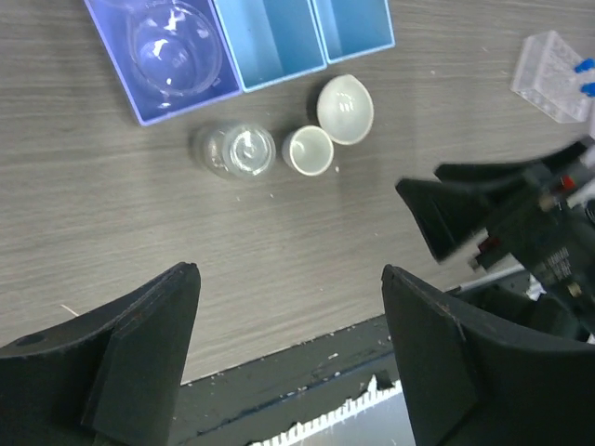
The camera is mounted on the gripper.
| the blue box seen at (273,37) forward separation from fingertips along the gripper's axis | 10.2 inches |
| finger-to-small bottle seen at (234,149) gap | 5.1 inches |
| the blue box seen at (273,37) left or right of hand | left |
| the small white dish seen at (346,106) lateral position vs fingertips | right by 2.1 inches |
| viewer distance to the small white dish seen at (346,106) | 14.3 inches |
